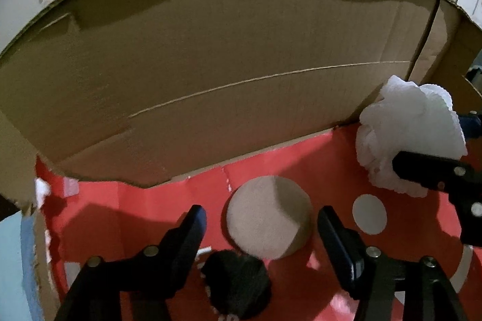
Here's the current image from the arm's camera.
the round beige sponge, width
Give it in millimetres.
53
What's the depth to the round beige sponge in millimetres?
126
